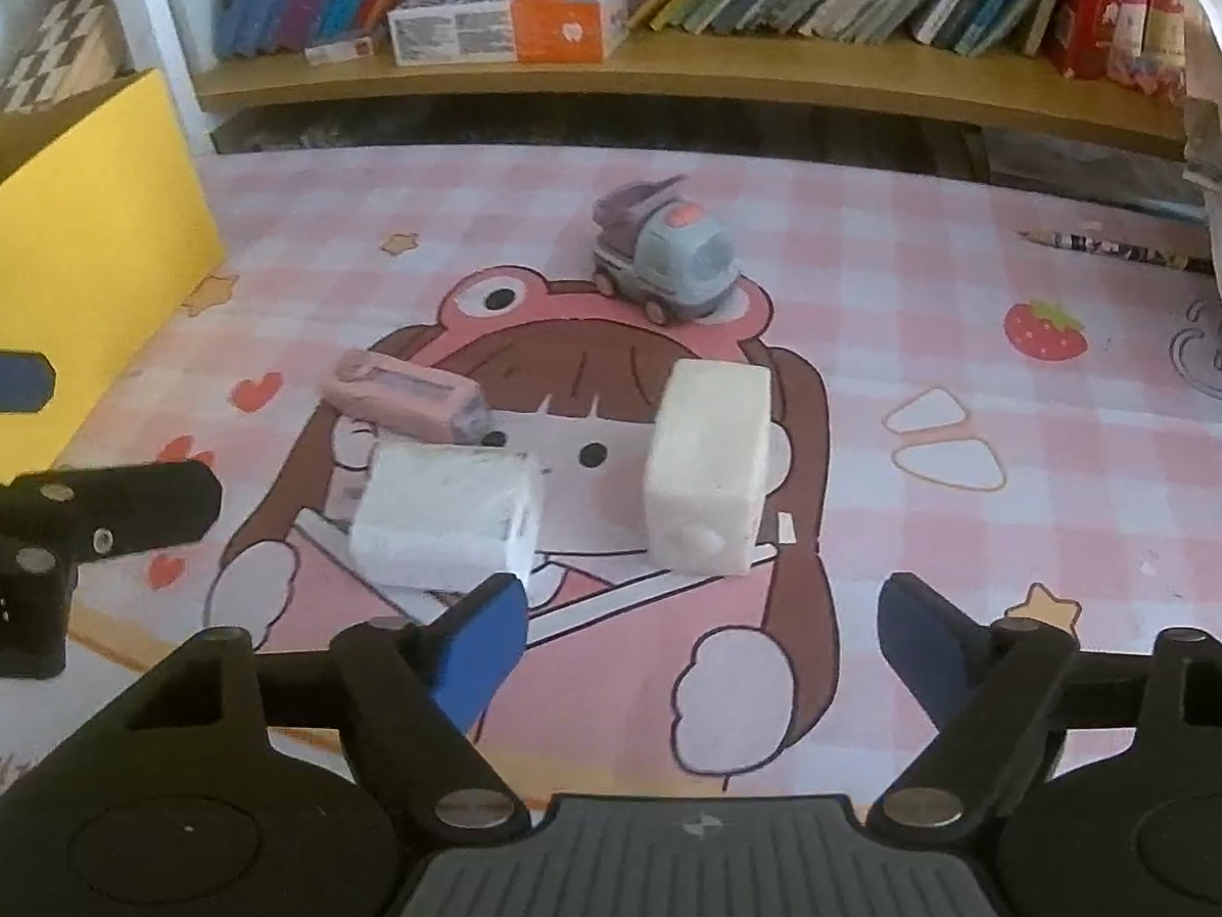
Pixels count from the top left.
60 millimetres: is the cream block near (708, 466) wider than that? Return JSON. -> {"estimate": false}
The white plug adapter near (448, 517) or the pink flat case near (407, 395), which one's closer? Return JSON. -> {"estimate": "white plug adapter"}
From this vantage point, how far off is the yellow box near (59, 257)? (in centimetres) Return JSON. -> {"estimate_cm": 24.8}
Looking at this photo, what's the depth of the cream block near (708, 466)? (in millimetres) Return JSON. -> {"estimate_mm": 203}
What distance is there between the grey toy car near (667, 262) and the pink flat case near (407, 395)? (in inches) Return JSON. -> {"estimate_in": 4.3}
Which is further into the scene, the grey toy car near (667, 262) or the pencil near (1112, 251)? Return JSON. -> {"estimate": "pencil"}
